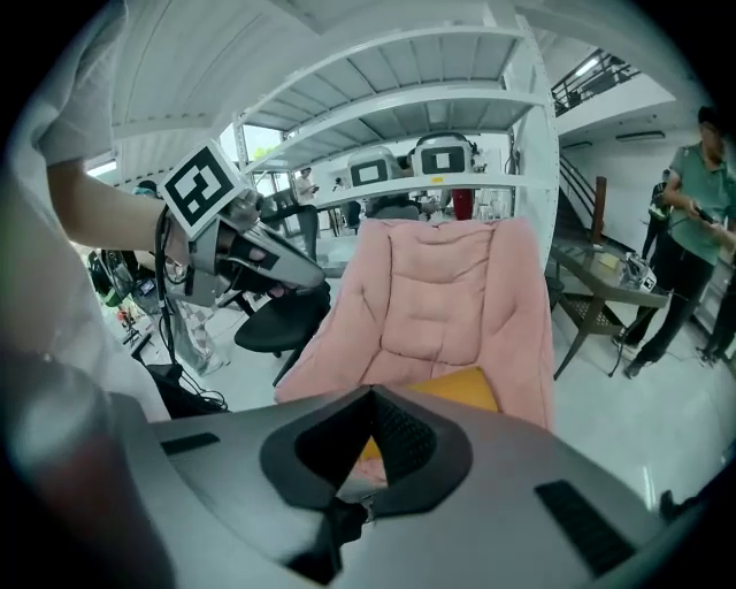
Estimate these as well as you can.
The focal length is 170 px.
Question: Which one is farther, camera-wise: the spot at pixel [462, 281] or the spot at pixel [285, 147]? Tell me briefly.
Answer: the spot at pixel [285, 147]

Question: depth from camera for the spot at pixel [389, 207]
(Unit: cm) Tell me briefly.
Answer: Approximately 159.0 centimetres.

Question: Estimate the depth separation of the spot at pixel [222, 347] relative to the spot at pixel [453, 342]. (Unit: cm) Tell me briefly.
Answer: Roughly 88.7 centimetres.

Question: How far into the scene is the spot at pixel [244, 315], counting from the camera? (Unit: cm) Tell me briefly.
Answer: Roughly 196.4 centimetres.

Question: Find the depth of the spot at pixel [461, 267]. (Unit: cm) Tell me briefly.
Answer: 54.7 centimetres, roughly.

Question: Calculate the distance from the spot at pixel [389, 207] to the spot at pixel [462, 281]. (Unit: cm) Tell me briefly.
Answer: Just about 133.9 centimetres.

